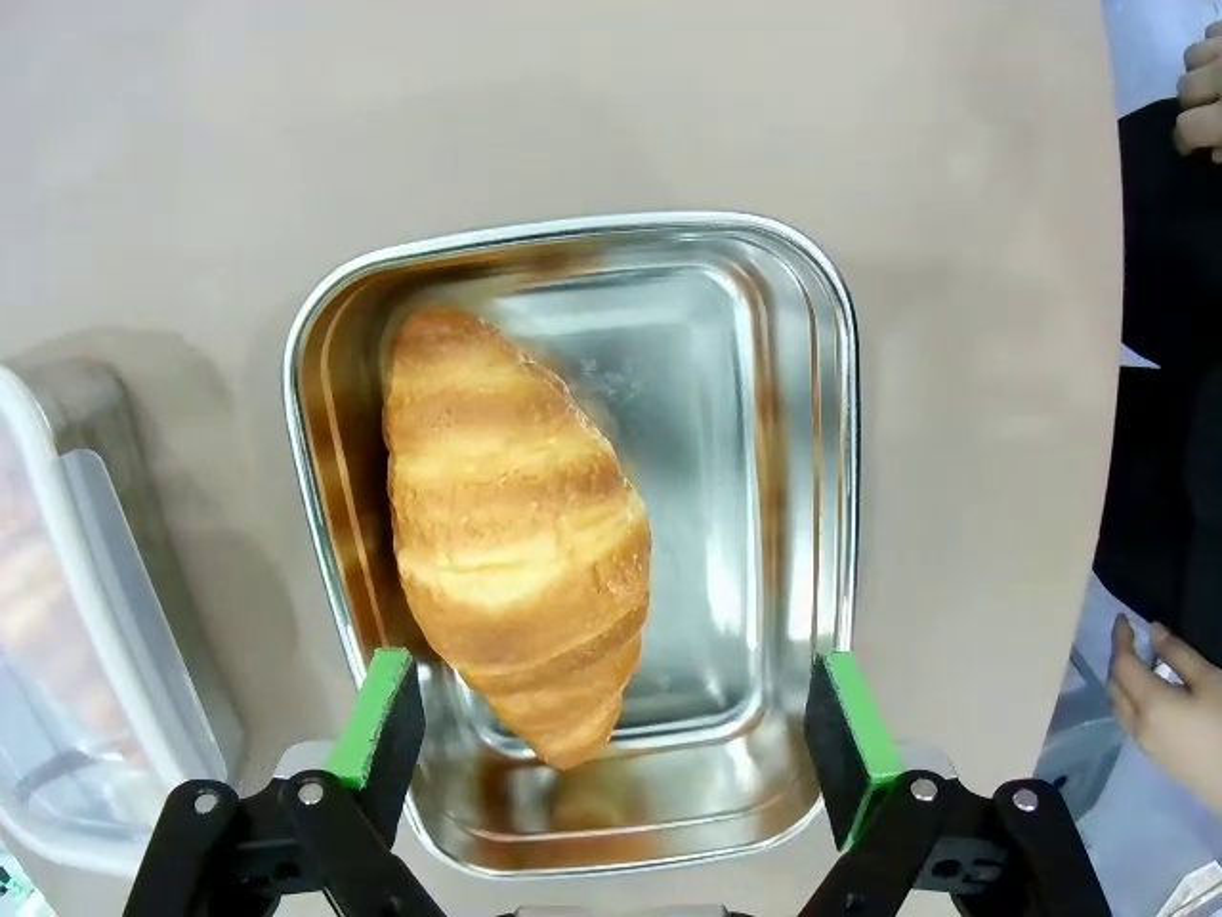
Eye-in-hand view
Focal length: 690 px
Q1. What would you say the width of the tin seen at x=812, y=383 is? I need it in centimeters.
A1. 12.9 cm

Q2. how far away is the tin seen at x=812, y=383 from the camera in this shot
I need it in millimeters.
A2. 162 mm

